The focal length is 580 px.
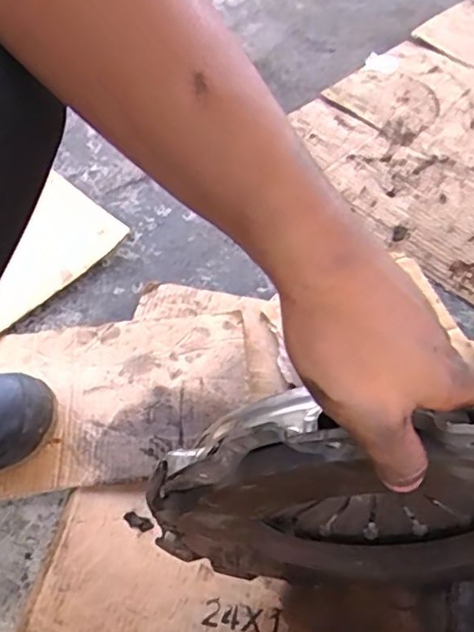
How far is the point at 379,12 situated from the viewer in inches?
43.85

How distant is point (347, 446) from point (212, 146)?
14.5 cm

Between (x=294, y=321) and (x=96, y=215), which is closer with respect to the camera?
(x=294, y=321)

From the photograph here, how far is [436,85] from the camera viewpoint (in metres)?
0.965

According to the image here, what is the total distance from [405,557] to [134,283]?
0.451 metres

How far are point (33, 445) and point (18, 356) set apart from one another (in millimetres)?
138

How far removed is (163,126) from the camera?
0.231 meters

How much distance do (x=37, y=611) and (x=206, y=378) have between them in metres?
0.270

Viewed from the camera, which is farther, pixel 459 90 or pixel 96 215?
pixel 459 90

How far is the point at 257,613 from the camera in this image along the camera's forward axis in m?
0.488

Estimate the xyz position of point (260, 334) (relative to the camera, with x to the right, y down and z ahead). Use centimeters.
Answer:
(2.8, 2.3, 66.8)

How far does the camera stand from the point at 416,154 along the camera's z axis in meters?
0.862

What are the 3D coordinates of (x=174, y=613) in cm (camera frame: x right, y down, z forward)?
(-5.5, 26.3, 48.9)

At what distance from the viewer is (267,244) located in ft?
0.744

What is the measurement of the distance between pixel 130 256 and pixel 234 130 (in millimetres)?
558

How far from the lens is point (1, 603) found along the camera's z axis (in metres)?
0.506

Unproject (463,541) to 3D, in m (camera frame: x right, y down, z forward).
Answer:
(0.176, 0.176, 0.429)

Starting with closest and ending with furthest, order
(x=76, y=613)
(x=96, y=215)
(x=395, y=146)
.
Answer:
(x=76, y=613), (x=96, y=215), (x=395, y=146)

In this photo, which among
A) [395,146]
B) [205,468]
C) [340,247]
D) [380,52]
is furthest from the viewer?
[380,52]

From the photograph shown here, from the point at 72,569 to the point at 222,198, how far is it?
42.1cm

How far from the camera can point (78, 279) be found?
737mm

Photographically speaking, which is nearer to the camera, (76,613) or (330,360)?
(330,360)

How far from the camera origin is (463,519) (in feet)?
1.412
